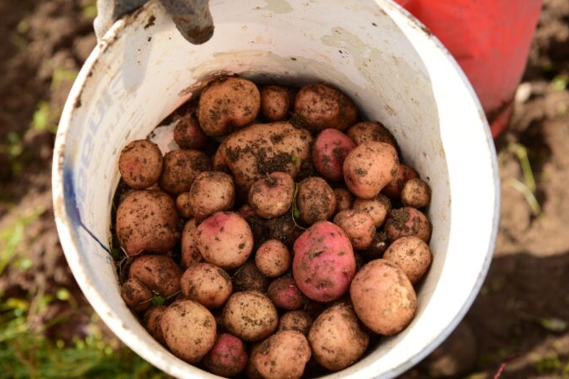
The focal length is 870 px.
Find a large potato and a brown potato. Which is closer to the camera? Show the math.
Large potato: pixel (265, 152), depth ≈ 79.7 cm
Brown potato: pixel (383, 297), depth ≈ 69.0 cm
Depths: 69.0 < 79.7
Closer: brown potato
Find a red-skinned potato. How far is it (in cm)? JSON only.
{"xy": [146, 222], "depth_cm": 76.5}
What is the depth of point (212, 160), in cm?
83.8
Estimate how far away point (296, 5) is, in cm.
74.5
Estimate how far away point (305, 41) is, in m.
0.787
